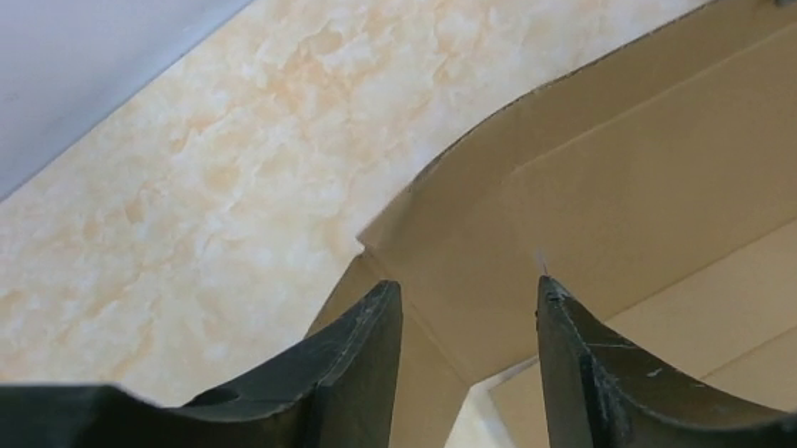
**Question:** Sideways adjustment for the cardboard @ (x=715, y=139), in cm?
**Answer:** Right by 10.9 centimeters

